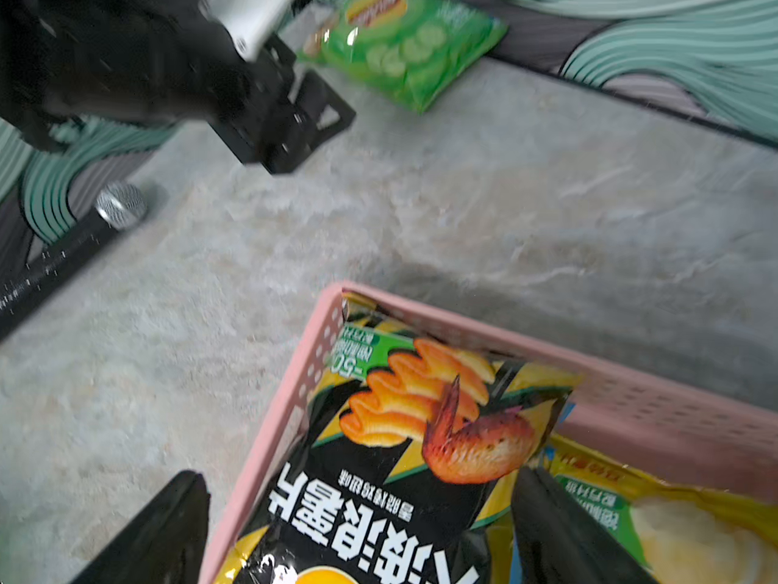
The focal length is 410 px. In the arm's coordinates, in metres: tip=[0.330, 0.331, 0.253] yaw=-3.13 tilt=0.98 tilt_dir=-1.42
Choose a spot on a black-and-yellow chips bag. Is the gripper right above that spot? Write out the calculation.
Black-and-yellow chips bag: at (391, 506)
Going straight down, the gripper lands at: (408, 498)
Error right in the picture ≈ -0.008 m
Error up in the picture ≈ -0.004 m
Picture right, in the arm's axes = (cos(yaw), sin(yaw)) = (cos(-3.13), sin(-3.13)) = (-1.000, -0.012)
Picture up, in the arm's axes = (-sin(yaw), cos(yaw)) = (0.012, -1.000)
Move = error right · picture right + error up · picture up = -0.008 · (-1.000, -0.012) + (-0.004) · (0.012, -1.000) = (0.008, 0.004) m
New position = tip + move = (0.330, 0.331) + (0.008, 0.004) = (0.338, 0.335) m
Length of the move = √(0.008² + 0.004²) = 0.009 m
Lined up (within 0.02 m)? 0.009 < 0.02, so yes
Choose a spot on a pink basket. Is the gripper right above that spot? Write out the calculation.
Pink basket: at (708, 410)
Going straight down, the gripper lands at: (408, 498)
Error right in the picture ≈ 0.179 m
Error up in the picture ≈ 0.045 m
Picture right, in the arm's axes = (cos(yaw), sin(yaw)) = (cos(-3.13), sin(-3.13)) = (-1.000, -0.012)
Picture up, in the arm's axes = (-sin(yaw), cos(yaw)) = (0.012, -1.000)
Move = error right · picture right + error up · picture up = 0.179 · (-1.000, -0.012) + 0.045 · (0.012, -1.000) = (-0.178, -0.047) m
New position = tip + move = (0.330, 0.331) + (-0.178, -0.047) = (0.152, 0.284) m
Length of the move = √((-0.178)² + (-0.047)²) = 0.184 m
Lined up (within 0.02 m)? 0.184 ≥ 0.02, so no
